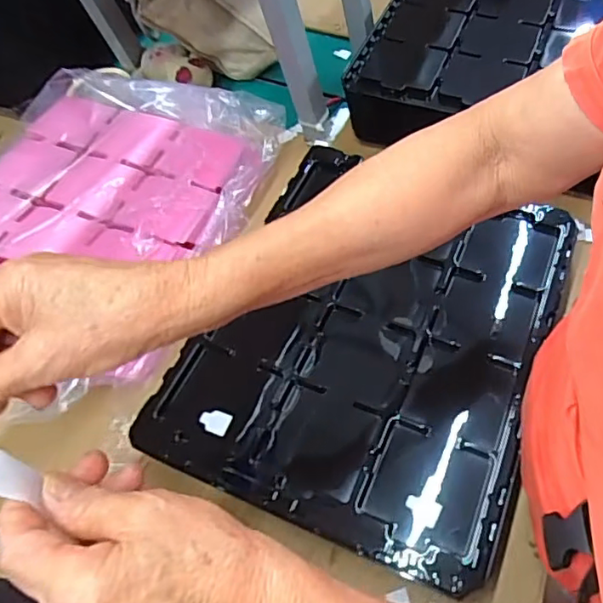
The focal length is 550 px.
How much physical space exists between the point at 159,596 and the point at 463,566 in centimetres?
26.6

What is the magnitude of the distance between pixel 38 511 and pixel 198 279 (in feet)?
0.434

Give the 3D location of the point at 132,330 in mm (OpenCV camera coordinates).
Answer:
(-77, 9, 299)

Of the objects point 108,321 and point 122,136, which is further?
point 122,136

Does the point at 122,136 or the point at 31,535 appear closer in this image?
the point at 31,535

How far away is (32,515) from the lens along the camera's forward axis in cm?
32.5

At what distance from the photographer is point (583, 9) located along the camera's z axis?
64.2 centimetres

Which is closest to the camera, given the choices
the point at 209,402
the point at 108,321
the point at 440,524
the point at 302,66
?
the point at 108,321

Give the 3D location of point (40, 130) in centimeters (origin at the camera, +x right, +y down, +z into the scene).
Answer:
(-34.6, -24.3, 82.1)

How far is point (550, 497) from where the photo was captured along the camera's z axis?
362mm

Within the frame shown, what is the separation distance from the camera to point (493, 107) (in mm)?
326

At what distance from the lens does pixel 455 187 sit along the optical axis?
13.06 inches

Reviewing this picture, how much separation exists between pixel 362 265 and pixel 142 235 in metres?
0.394

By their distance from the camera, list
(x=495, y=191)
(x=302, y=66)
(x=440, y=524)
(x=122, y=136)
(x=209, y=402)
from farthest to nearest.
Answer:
(x=122, y=136) → (x=302, y=66) → (x=209, y=402) → (x=440, y=524) → (x=495, y=191)

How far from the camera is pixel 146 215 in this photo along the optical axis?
0.672 m

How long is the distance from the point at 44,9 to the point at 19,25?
0.138 feet

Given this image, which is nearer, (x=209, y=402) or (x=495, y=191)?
(x=495, y=191)

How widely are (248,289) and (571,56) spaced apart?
21.7cm

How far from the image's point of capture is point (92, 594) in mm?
287

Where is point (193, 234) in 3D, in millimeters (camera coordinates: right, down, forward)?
(-124, -89, 714)

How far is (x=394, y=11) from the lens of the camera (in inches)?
28.36

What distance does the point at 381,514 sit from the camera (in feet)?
1.664

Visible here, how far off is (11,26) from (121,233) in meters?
0.392
